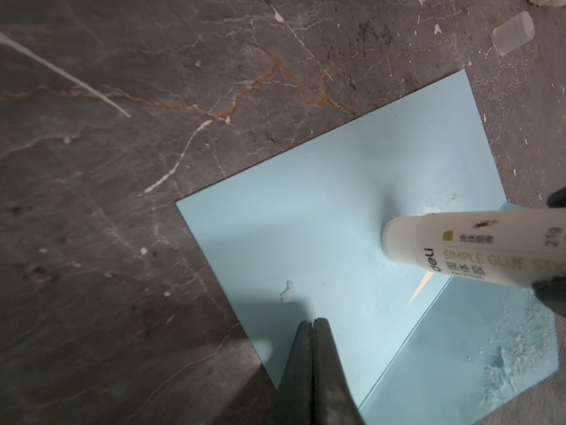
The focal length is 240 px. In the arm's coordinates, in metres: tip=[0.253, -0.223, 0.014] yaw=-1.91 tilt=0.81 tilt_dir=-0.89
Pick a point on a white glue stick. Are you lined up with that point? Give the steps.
White glue stick: at (510, 247)
Spot straight below the gripper: (306, 334)
Error right in the image ~ 0.042 m
Error up in the image ~ 0.033 m
Image right, in the arm's axes = (cos(yaw), sin(yaw)) = (cos(-1.91), sin(-1.91)) = (-0.333, -0.943)
Image up, in the arm's axes = (-sin(yaw), cos(yaw)) = (0.943, -0.333)
Move = error right * image right + error up * image up = 0.042 * (-0.333, -0.943) + 0.033 * (0.943, -0.333) = (0.017, -0.051) m
New position = tip + move = (0.253, -0.223) + (0.017, -0.051) = (0.270, -0.274) m
Distance to move = sqrt(0.017**2 + (-0.051)**2) = 0.054 m
Lined up (within 0.02 m)? 0.054 >= 0.02, so no
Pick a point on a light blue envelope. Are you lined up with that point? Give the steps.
Light blue envelope: at (287, 223)
Spot straight below the gripper: (306, 334)
Error right in the image ~ -0.011 m
Error up in the image ~ 0.043 m
Image right, in the arm's axes = (cos(yaw), sin(yaw)) = (cos(-1.91), sin(-1.91)) = (-0.333, -0.943)
Image up, in the arm's axes = (-sin(yaw), cos(yaw)) = (0.943, -0.333)
Move = error right * image right + error up * image up = -0.011 * (-0.333, -0.943) + 0.043 * (0.943, -0.333) = (0.044, -0.004) m
New position = tip + move = (0.253, -0.223) + (0.044, -0.004) = (0.297, -0.227) m
Distance to move = sqrt(0.044**2 + (-0.004)**2) = 0.044 m
Lined up (within 0.02 m)? 0.044 >= 0.02, so no
